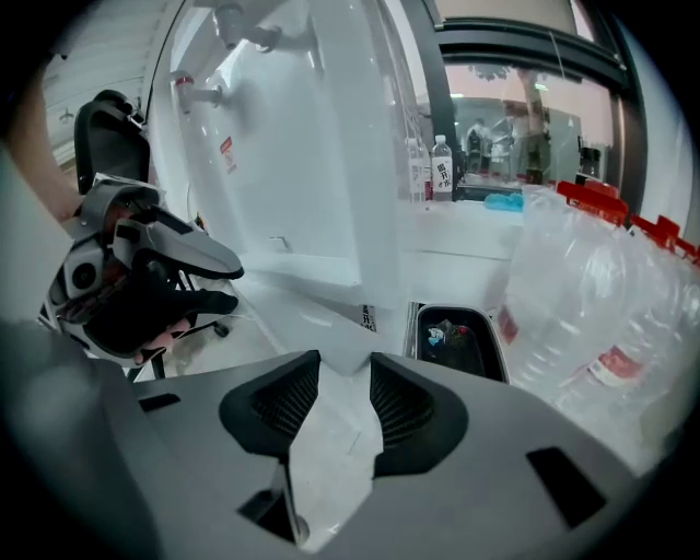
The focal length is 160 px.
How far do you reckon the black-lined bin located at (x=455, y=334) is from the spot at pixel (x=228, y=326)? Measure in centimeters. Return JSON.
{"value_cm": 91.4}
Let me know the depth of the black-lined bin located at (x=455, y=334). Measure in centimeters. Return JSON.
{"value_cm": 35.4}
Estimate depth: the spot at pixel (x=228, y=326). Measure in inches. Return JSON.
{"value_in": 26.6}
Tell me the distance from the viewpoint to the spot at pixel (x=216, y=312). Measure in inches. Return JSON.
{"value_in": 4.6}
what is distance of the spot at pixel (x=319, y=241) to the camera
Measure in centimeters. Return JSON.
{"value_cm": 15.6}
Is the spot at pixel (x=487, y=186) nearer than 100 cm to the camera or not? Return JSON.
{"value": true}
